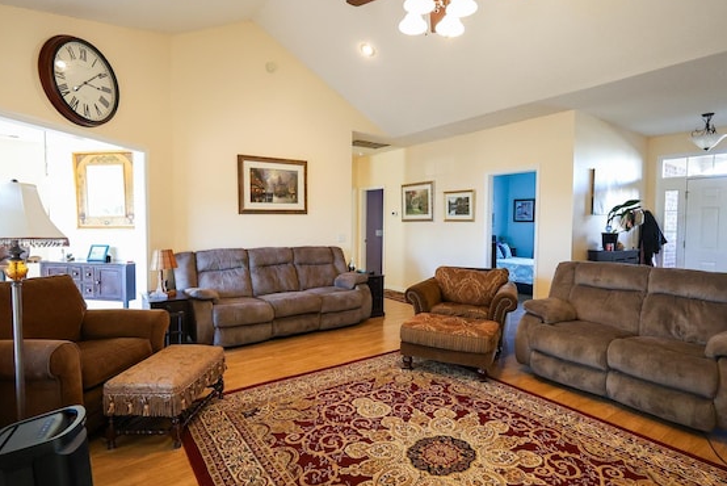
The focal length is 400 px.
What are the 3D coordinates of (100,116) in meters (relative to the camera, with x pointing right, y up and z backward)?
(-2.35, 1.13, -3.58)

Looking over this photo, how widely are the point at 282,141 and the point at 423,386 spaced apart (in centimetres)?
368

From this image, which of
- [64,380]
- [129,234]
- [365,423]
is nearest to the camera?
[64,380]

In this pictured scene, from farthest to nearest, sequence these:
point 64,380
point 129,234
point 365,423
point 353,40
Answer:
point 129,234, point 353,40, point 365,423, point 64,380

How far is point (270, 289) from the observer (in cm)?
481

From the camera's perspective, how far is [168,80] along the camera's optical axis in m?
4.46

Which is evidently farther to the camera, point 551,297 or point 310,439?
point 551,297

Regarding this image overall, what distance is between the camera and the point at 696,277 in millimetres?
2987

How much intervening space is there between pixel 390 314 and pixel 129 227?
12.6 feet

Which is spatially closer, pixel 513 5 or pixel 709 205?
pixel 513 5

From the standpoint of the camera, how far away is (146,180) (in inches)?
168

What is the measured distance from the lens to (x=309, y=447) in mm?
2293

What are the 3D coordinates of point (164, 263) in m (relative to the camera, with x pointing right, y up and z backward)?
(-2.03, -0.21, -4.09)

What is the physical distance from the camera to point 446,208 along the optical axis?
6319 mm

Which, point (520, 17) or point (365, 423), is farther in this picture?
point (520, 17)

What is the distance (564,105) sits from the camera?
4.56 metres

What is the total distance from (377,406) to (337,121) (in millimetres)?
4201

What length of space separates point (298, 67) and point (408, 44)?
5.77ft

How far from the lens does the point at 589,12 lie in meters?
3.22

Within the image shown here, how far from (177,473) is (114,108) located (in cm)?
327

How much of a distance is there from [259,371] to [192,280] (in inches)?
61.1

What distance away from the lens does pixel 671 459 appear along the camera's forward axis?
2155 millimetres

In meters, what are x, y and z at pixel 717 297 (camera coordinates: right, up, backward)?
(2.57, -0.40, -2.84)
